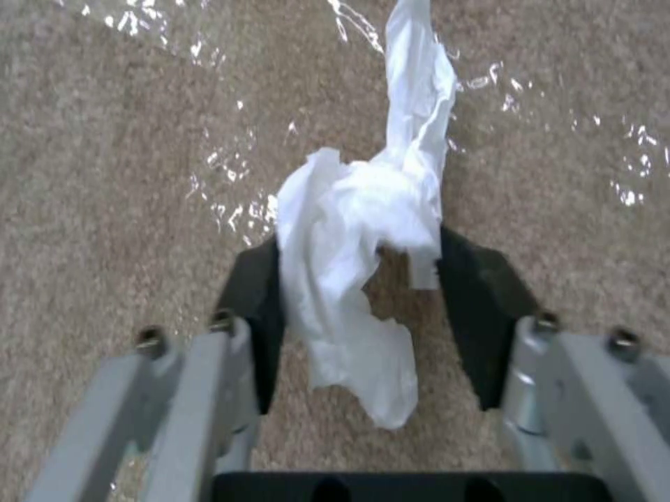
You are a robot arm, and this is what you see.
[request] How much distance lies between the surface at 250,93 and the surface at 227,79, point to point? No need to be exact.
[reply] around 1 centimeter
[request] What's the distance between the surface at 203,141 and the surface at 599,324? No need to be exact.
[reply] around 18 centimeters
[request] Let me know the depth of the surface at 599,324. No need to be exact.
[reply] around 14 centimeters
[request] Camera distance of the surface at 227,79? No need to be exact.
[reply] around 15 centimeters
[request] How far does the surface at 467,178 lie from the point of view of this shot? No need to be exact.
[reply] around 14 centimeters
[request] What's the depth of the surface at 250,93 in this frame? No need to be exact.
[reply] around 15 centimeters
